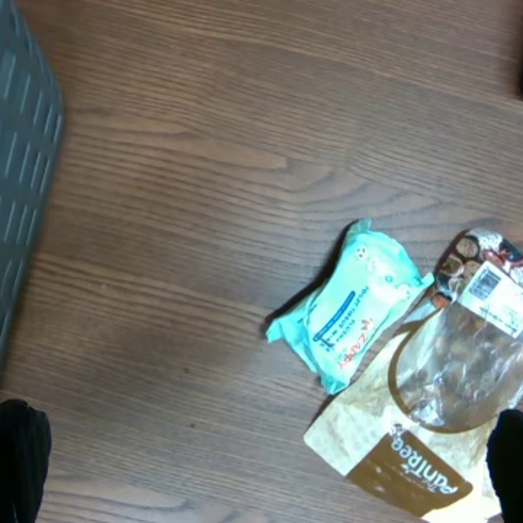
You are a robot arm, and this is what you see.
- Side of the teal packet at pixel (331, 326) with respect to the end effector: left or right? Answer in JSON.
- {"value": "right"}
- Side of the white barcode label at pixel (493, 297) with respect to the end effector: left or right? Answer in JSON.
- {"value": "right"}
